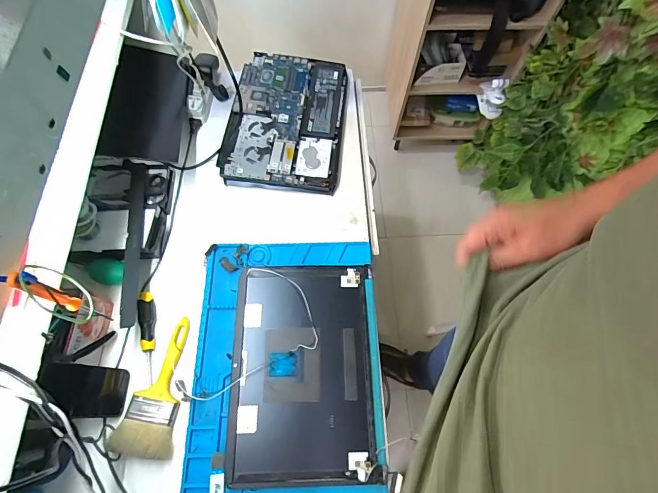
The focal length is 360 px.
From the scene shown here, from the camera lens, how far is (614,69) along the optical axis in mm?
865

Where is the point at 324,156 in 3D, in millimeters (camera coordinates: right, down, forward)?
(-10, -199, 801)

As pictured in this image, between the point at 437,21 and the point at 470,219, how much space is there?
805 millimetres

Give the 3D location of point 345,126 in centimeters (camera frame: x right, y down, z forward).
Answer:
(3.8, -28.2, 85.7)

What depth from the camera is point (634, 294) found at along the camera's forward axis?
7.93 inches

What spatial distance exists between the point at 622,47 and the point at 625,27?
0.112 feet

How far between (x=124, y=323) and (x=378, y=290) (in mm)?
1000

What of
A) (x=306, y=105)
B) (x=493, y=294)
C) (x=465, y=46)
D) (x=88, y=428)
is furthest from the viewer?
(x=465, y=46)

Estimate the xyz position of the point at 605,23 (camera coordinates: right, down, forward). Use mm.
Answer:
(496, -400, 654)

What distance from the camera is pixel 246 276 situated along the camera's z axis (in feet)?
2.30

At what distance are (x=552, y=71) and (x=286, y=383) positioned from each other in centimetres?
120.8

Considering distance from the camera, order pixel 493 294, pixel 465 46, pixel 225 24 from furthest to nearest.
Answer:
pixel 225 24
pixel 465 46
pixel 493 294

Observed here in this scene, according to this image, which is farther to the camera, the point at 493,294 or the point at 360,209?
the point at 360,209

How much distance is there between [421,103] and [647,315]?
5.039 feet

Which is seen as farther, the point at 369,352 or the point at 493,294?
the point at 369,352

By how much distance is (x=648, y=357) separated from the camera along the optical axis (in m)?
0.18

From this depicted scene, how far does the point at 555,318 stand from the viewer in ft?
0.86

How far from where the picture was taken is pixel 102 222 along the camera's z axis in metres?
0.72

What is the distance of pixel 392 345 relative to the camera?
1.35 m

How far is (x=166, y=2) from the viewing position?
0.48m

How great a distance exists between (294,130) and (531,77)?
0.88m

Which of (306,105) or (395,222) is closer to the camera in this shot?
(306,105)

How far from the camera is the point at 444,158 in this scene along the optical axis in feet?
5.79
